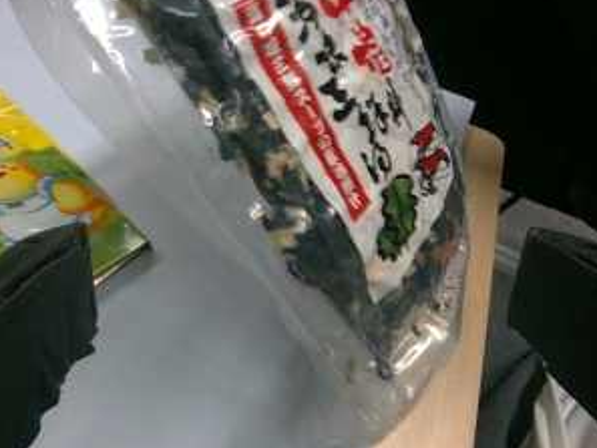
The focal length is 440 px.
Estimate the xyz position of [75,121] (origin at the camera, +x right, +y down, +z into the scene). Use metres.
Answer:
(-0.160, -0.073, 0.299)

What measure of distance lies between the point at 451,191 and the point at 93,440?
0.18 meters

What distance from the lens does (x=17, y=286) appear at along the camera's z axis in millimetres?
63

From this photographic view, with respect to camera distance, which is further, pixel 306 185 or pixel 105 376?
pixel 105 376

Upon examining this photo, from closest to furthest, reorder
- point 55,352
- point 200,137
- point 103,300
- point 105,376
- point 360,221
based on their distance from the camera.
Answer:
point 55,352, point 200,137, point 360,221, point 105,376, point 103,300

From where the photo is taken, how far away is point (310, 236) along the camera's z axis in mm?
138

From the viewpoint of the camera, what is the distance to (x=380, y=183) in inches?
6.44

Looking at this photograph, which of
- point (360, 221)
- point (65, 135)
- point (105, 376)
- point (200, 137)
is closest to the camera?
point (200, 137)

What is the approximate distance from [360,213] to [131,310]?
12.4cm

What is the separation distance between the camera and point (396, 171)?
0.17 m

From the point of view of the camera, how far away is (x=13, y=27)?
377mm

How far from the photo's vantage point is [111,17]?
0.11m

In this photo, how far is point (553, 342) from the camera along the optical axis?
84 mm

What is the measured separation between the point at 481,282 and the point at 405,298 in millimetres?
157

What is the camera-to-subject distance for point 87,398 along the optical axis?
17.3cm

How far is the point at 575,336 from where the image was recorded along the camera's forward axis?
0.08 meters

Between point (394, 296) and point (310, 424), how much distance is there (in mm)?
71

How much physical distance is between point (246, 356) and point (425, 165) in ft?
0.39

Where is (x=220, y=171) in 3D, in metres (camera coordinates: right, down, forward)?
(-0.023, -0.015, 0.125)

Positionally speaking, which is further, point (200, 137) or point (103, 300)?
point (103, 300)

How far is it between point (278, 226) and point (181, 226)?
0.14 m

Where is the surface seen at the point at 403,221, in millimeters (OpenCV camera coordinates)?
(40, -1, 173)

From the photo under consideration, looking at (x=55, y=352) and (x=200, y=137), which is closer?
(x=55, y=352)
